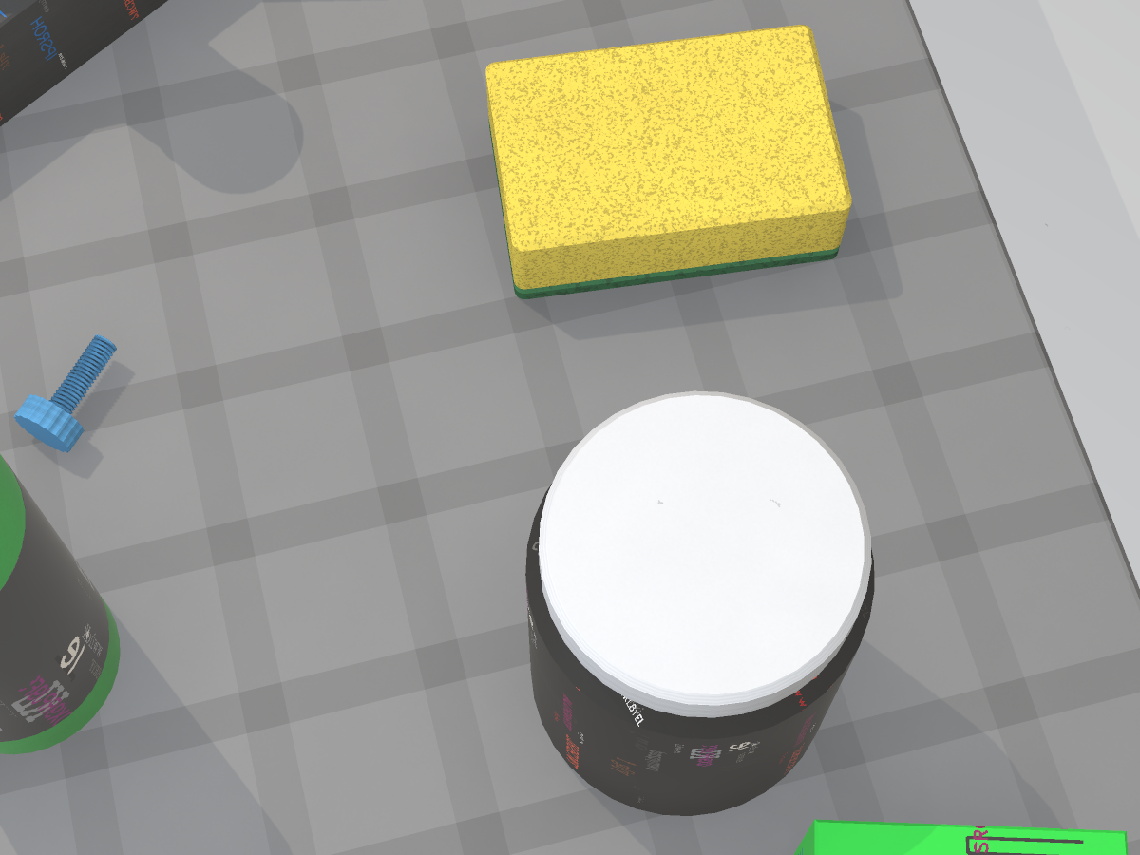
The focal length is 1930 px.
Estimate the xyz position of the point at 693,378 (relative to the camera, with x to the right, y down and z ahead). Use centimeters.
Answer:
(3.8, -1.5, 59.3)

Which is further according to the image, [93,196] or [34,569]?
[93,196]

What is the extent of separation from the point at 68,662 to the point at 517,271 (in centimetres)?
17.6

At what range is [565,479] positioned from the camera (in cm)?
45.7

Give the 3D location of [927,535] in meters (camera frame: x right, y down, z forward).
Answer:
(0.106, 0.032, 0.573)

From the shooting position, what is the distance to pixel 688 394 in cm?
46.7

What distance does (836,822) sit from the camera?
47.8cm

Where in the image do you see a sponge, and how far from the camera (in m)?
[666, 161], 0.583 m

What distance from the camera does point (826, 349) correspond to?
597 millimetres

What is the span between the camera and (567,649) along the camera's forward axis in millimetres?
458

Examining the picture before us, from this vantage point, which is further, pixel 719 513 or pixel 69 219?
pixel 69 219

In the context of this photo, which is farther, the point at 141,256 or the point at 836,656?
the point at 141,256

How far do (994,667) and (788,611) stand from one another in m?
0.136

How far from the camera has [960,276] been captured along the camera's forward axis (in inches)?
23.88

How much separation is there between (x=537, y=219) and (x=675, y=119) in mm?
55

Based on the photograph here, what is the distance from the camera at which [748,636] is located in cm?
44.2

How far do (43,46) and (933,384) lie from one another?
11.80 inches

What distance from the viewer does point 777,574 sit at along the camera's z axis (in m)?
0.448

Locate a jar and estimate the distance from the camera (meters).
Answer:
(694, 599), 0.446 meters
